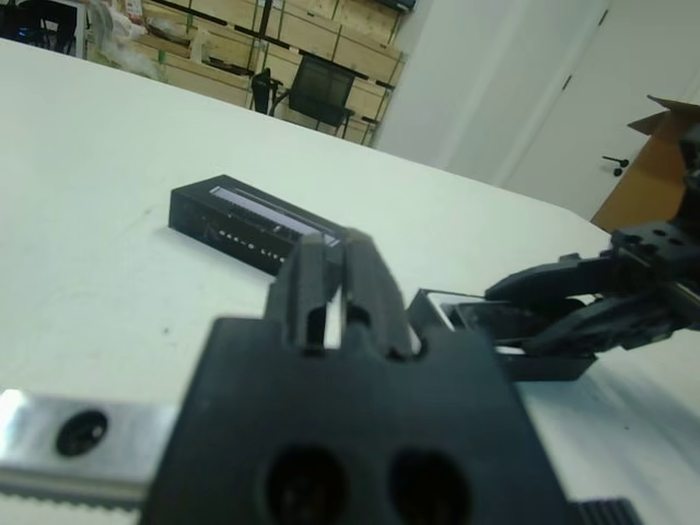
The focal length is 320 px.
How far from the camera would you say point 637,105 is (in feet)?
6.819

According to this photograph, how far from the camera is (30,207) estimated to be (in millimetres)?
169

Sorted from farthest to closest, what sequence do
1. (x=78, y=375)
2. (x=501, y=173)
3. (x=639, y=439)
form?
1. (x=501, y=173)
2. (x=639, y=439)
3. (x=78, y=375)

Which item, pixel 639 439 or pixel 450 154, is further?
pixel 450 154

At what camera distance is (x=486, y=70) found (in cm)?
251.3

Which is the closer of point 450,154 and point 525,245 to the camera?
point 525,245

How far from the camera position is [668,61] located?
75.19 inches

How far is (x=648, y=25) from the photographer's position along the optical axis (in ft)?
6.685

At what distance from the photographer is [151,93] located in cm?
46.0

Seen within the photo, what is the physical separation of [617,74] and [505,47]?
2.601 feet

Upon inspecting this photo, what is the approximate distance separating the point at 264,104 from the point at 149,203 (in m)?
2.264

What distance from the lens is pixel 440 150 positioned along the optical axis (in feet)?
9.234

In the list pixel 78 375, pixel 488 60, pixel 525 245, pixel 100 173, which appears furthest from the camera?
pixel 488 60

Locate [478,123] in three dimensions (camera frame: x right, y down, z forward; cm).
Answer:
(124.1, -119.0, 271.5)

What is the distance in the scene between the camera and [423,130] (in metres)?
2.720

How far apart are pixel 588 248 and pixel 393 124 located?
241.6 centimetres

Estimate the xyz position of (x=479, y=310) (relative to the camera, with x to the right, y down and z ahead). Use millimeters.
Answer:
(86, 26, 186)

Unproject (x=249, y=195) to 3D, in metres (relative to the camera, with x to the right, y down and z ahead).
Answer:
(-0.052, -0.045, 0.209)

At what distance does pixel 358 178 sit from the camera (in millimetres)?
436

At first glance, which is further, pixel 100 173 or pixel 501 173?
pixel 501 173

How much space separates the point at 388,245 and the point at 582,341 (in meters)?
0.150

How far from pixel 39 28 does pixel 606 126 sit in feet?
13.263

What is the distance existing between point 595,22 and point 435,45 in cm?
125.7
